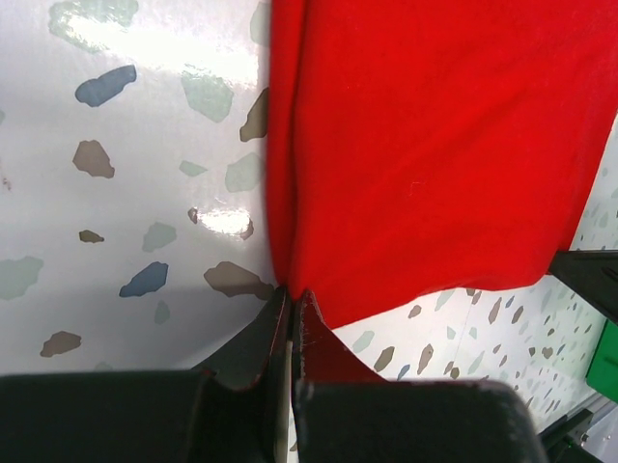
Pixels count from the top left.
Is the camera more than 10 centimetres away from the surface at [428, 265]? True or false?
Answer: True.
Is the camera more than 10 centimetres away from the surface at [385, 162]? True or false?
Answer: True.
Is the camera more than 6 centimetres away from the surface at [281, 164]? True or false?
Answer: True.
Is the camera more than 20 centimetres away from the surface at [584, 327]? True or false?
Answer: True.
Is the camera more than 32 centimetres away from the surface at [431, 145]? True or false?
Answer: False.
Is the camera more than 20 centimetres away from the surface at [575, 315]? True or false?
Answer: True.
